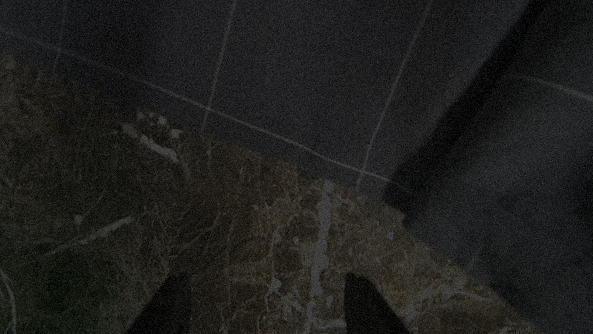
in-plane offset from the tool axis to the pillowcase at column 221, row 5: Left 1 in, then up 3 in
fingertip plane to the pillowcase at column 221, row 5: 3 in
